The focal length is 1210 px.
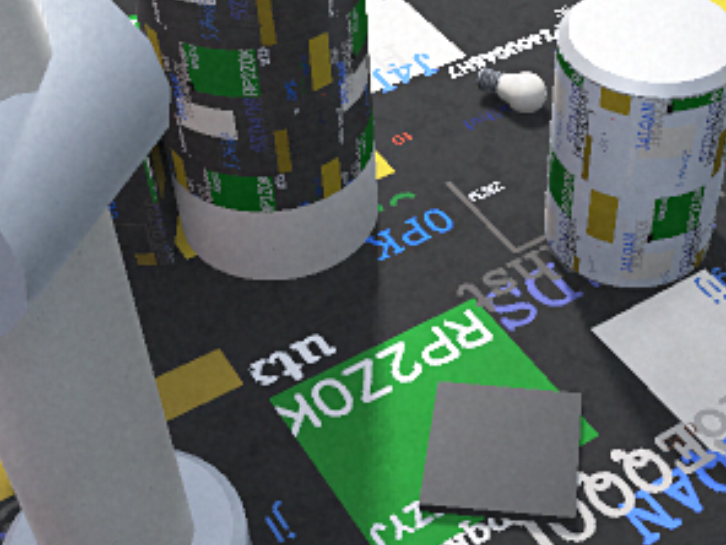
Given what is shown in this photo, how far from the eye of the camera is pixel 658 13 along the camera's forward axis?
463 millimetres

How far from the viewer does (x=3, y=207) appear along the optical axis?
24.9 cm

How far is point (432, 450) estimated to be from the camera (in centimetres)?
45.4

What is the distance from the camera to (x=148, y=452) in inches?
13.80

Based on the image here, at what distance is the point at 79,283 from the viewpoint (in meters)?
0.295

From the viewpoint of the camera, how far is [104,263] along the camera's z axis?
30.0cm

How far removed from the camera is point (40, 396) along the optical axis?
1.028 ft

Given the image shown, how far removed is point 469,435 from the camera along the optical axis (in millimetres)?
457

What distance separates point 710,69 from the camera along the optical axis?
436 millimetres
